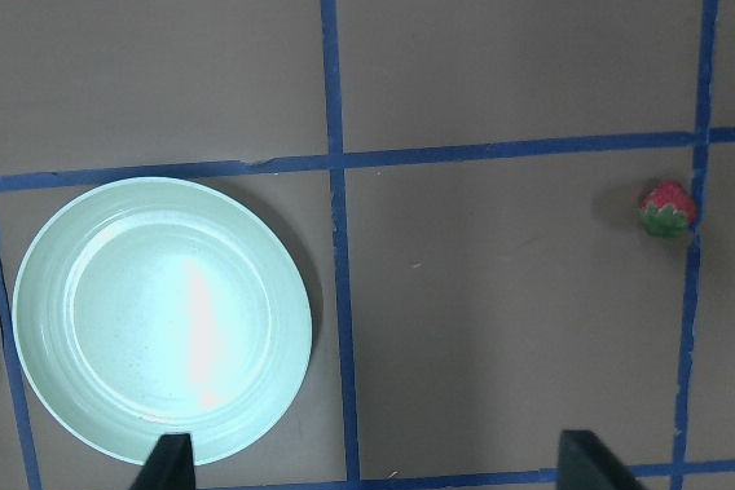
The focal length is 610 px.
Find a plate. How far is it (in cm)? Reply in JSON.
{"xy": [161, 305], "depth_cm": 41.8}
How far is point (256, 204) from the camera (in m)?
0.41
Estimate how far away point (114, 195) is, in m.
0.39
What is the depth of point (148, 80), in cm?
39.2
